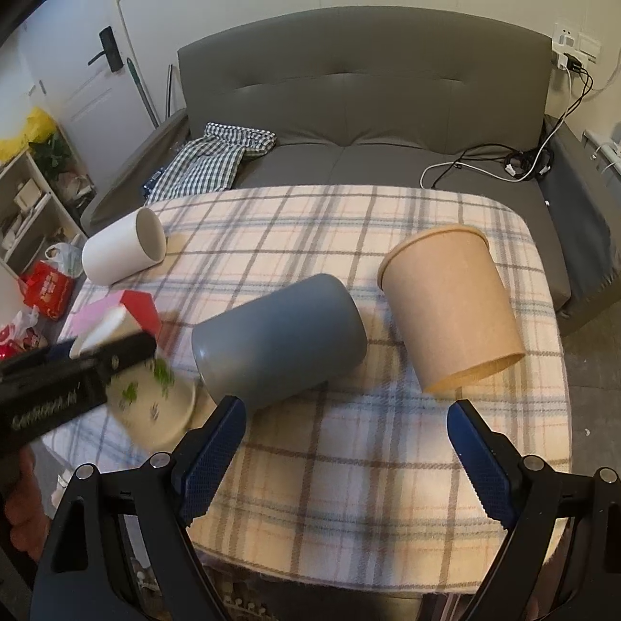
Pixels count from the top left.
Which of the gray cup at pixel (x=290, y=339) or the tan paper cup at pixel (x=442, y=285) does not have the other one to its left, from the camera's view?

the gray cup

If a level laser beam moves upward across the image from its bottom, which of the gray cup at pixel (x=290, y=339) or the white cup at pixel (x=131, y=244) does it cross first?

the gray cup

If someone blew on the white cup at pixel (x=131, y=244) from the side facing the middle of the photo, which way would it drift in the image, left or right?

left

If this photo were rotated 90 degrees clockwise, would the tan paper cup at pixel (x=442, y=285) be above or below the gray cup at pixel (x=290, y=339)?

below

